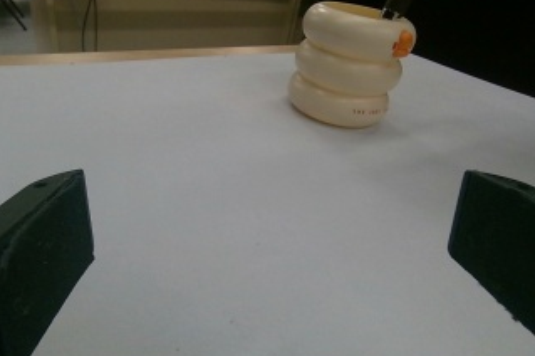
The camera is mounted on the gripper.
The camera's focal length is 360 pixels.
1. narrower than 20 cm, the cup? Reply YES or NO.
YES
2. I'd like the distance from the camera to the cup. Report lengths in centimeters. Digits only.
30.7
